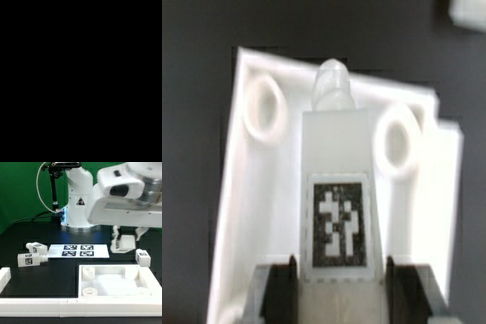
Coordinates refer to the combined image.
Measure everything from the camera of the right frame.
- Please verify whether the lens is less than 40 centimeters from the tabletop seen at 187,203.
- yes
